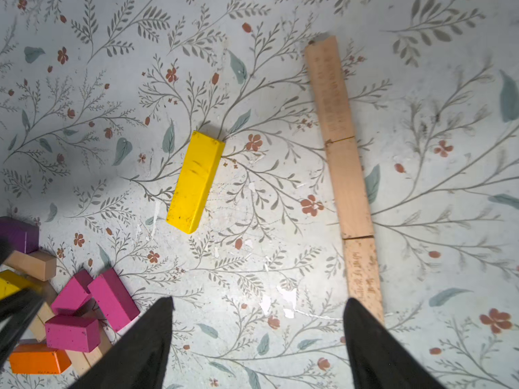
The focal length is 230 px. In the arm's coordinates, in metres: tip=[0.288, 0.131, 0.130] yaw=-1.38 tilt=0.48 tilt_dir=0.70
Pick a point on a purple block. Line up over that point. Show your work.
Purple block: pixel (15, 233)
Where the gripper would land: (292, 232)
Gap right in the picture ≈ -0.344 m
Gap up in the picture ≈ -0.024 m
Picture right, in the arm's axes = (cos(yaw), sin(yaw)) = (cos(-1.38), sin(-1.38)) = (0.190, -0.982)
Picture up, in the arm's axes = (-sin(yaw), cos(yaw)) = (0.982, 0.190)
Move = gap right · picture right + gap up · picture up = -0.344 · (0.190, -0.982) + (-0.024) · (0.982, 0.190) = (-0.089, 0.333) m
New position = tip + move = (0.288, 0.131) + (-0.089, 0.333) = (0.199, 0.464) m
Distance to move = √((-0.089)² + 0.333²) = 0.345 m
Lined up to begin with (within 0.02 m)? 0.345 ≥ 0.02, so no
